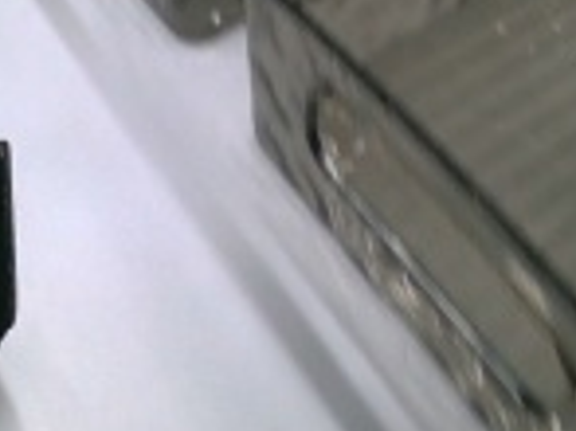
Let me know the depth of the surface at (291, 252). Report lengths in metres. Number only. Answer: 0.238
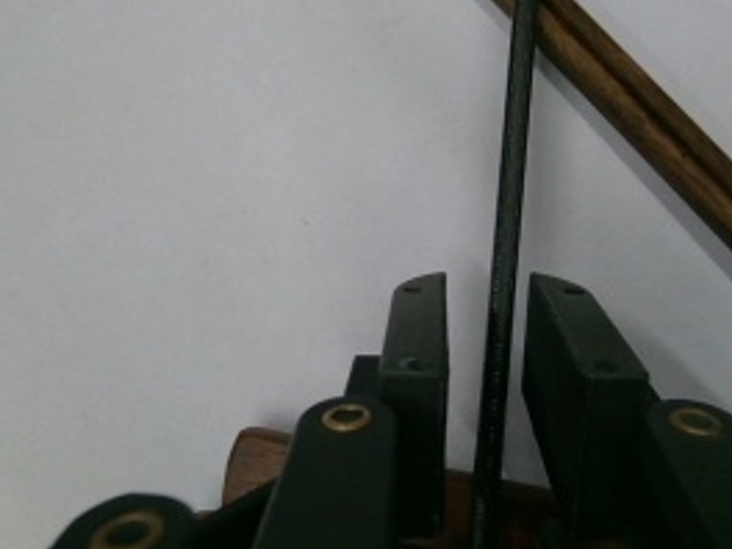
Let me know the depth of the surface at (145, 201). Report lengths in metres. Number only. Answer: 0.147
